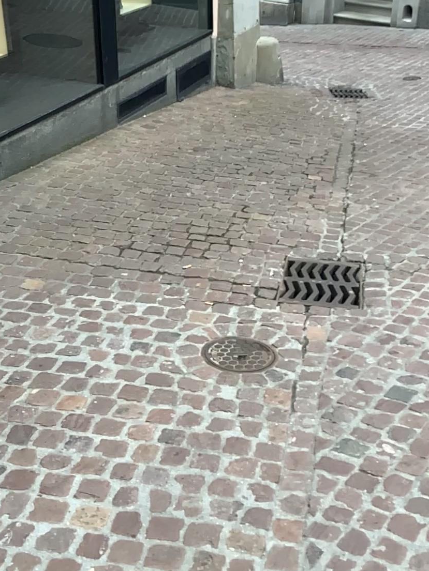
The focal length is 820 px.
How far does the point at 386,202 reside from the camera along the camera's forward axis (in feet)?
15.4

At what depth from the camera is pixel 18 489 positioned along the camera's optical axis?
2.40 metres

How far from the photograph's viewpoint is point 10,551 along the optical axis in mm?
2179

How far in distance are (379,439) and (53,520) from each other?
1032mm

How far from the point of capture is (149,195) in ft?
15.3

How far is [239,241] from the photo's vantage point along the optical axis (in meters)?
4.15

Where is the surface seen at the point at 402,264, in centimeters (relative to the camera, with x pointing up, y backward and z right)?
(10, -391, 90)

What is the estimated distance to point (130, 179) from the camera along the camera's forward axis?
4.86 metres

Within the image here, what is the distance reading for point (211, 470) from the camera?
2500 millimetres

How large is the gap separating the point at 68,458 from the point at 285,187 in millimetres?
2727

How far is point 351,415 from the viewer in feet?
9.03

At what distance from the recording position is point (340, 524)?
2.27m

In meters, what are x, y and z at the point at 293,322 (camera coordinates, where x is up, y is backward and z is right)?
(-0.15, -3.40, 0.33)

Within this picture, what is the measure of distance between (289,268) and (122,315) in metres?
0.89

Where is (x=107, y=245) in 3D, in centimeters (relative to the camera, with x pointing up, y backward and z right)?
(20, -404, -52)
